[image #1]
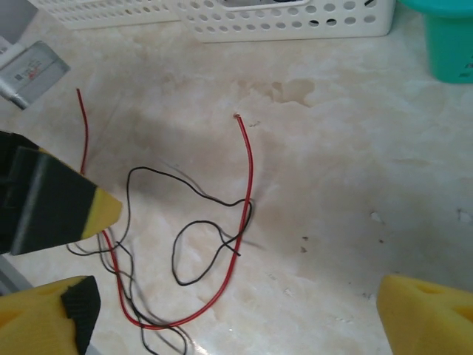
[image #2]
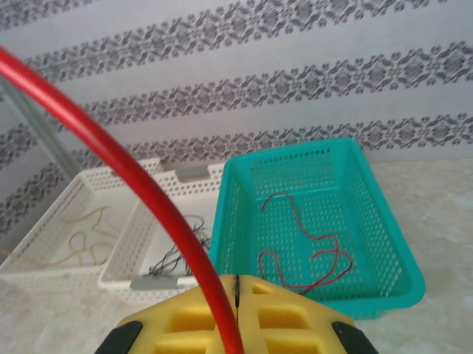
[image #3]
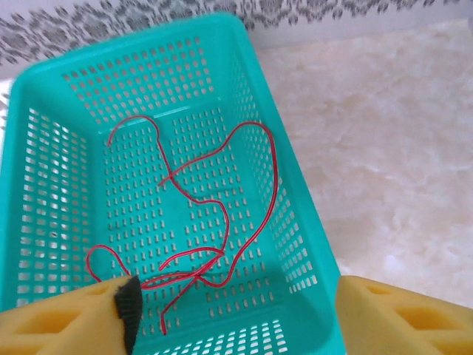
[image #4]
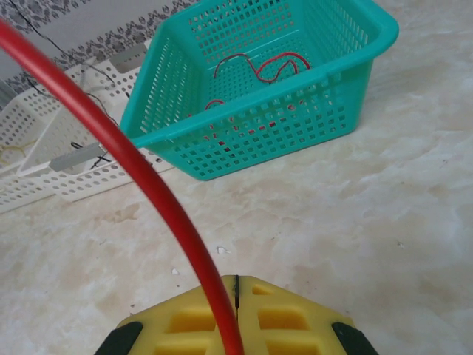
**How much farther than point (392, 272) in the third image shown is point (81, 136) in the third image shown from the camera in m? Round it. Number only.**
0.08

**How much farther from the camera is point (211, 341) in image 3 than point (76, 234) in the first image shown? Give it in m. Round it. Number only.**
0.08

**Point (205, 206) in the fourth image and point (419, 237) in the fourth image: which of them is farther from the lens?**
point (205, 206) in the fourth image

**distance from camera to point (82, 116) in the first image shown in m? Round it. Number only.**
0.36

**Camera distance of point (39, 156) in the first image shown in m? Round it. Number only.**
0.16

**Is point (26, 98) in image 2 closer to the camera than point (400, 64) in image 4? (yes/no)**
No.

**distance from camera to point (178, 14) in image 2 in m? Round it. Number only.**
0.55

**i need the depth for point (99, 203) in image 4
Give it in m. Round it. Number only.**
0.41

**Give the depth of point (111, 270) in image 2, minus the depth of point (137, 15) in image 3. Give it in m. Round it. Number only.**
0.12

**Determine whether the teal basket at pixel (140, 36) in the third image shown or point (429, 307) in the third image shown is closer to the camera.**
point (429, 307) in the third image shown

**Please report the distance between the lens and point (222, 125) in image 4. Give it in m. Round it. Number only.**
0.26

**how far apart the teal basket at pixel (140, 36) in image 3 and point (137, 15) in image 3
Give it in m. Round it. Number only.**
0.08

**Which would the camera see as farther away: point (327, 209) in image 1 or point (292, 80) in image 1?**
point (292, 80) in image 1

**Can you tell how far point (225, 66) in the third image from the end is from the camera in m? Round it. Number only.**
0.60

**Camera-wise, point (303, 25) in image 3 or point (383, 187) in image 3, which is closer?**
point (383, 187) in image 3

